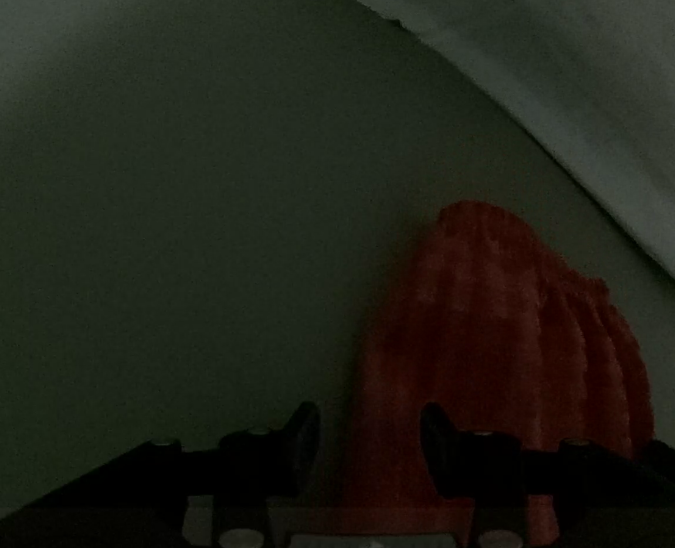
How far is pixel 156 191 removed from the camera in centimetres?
14.8

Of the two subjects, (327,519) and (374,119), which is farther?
(374,119)

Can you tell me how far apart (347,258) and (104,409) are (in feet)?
0.36

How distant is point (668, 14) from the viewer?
19.4cm

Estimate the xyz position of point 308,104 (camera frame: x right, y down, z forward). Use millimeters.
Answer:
(-15, -86, 206)

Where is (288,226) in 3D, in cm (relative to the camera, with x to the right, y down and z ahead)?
(-1.9, -1.9, 16.9)

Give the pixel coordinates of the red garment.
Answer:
(494,329)

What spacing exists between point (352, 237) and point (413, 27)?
218 millimetres

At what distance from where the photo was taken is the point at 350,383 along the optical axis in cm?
15.0

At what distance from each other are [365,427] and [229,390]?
0.05 metres

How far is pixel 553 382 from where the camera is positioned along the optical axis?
175 millimetres

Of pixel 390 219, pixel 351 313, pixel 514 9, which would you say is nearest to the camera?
pixel 351 313

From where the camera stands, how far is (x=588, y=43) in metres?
0.24

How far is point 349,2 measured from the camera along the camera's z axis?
0.28 meters

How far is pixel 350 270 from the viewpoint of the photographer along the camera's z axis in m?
0.17

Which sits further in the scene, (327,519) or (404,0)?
(404,0)

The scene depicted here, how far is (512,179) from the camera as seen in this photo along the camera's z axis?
274 millimetres

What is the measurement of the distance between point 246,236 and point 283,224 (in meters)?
0.02
